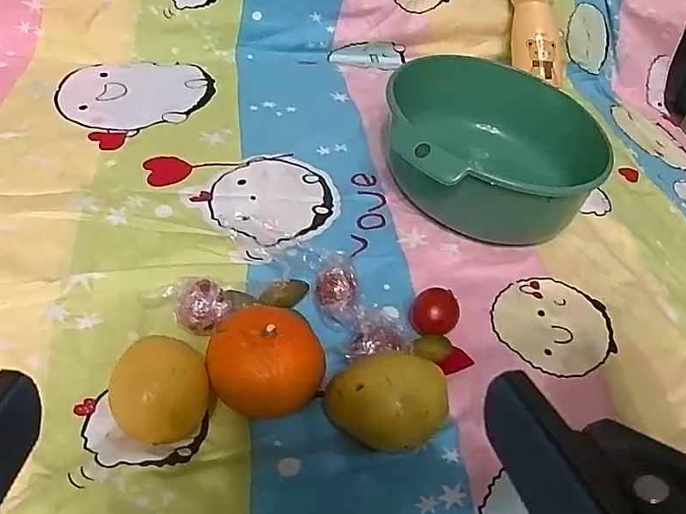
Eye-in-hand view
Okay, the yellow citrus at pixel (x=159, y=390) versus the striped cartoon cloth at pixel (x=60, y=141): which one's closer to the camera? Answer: the yellow citrus
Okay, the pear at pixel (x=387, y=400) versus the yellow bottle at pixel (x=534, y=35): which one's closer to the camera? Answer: the pear
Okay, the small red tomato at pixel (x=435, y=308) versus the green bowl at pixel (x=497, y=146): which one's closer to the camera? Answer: the small red tomato
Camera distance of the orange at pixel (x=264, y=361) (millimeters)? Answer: 266 millimeters
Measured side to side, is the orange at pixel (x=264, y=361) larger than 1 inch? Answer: yes
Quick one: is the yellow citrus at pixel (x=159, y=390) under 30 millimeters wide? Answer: no
